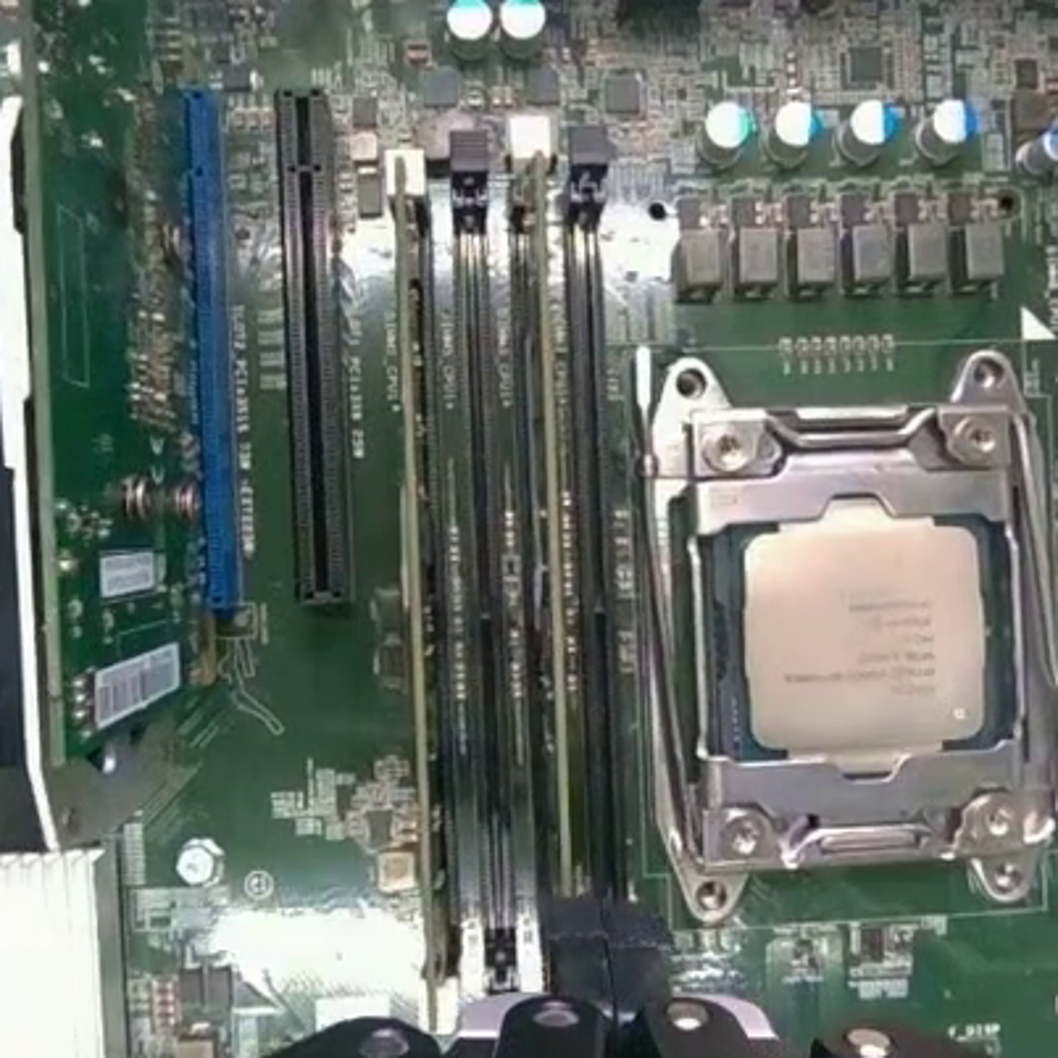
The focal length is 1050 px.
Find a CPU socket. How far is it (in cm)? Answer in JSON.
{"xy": [848, 561], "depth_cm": 18.7}
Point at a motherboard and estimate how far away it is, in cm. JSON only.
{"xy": [398, 422], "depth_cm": 18.9}
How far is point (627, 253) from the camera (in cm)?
19.1
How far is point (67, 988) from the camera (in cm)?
17.8
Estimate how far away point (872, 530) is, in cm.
18.7
